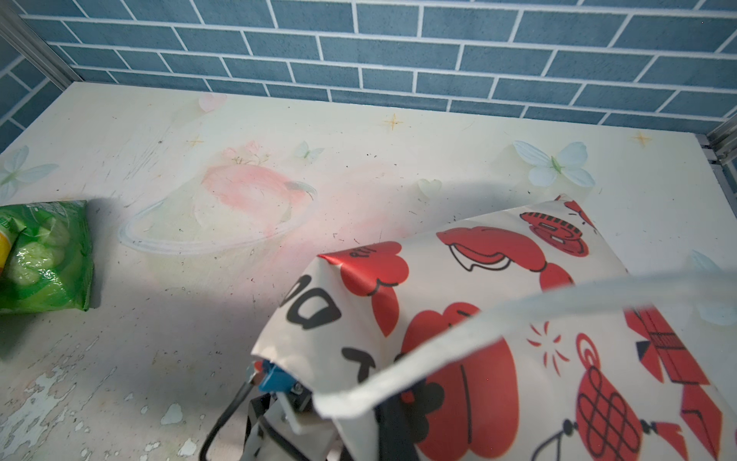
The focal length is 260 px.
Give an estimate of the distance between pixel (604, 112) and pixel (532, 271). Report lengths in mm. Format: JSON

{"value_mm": 435}

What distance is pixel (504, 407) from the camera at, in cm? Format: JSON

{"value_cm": 10.7}

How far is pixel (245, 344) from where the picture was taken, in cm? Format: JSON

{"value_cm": 28.0}

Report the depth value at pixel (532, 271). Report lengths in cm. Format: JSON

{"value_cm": 14.6}

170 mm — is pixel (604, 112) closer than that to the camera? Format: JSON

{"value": false}

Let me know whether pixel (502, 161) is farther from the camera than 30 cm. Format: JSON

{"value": true}

